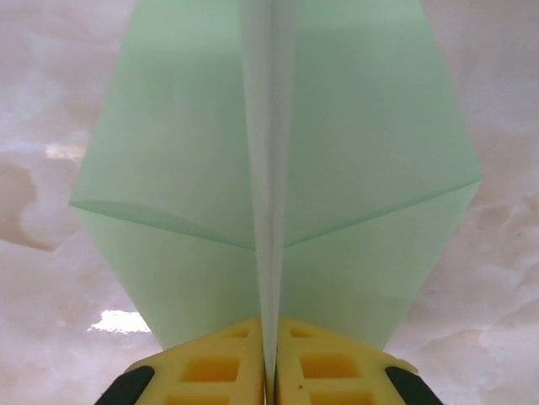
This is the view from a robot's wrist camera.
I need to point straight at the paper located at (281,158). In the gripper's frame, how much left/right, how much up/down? The gripper should go 3 mm right and 44 mm up.
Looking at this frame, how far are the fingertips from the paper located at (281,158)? That's about 49 mm.
